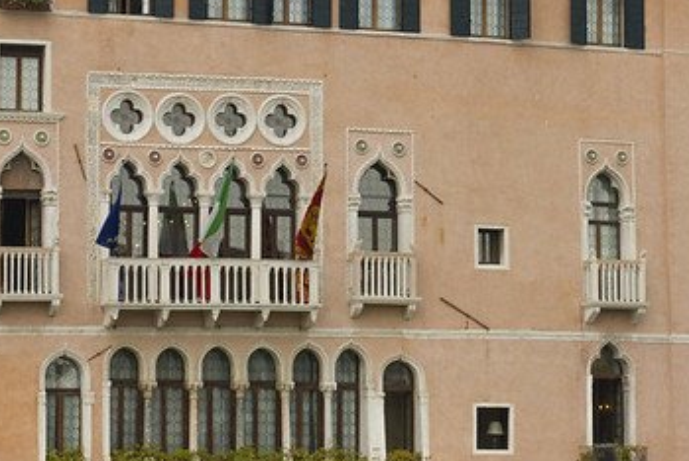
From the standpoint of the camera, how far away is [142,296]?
3633 centimetres

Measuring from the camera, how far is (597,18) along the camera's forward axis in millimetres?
39655

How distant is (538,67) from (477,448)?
17.3 ft

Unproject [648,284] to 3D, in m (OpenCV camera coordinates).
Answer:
(4.15, 0.74, 39.21)

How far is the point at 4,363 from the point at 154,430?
212cm

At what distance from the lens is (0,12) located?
3665 centimetres

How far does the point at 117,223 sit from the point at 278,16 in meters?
3.90

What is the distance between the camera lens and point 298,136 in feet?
124

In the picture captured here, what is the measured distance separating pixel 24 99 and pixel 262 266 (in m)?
3.71

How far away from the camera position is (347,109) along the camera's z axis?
38121mm

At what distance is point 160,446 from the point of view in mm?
36778

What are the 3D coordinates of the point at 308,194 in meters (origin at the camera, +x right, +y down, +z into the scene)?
(-0.47, -0.48, 37.61)

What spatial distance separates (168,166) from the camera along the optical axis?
37149mm

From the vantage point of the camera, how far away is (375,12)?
38.5 m

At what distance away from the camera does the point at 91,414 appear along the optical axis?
3645 cm

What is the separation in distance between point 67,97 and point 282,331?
4097mm

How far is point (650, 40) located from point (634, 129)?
1.30 meters

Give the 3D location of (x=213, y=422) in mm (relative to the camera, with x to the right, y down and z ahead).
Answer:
(-1682, 2467, 37104)
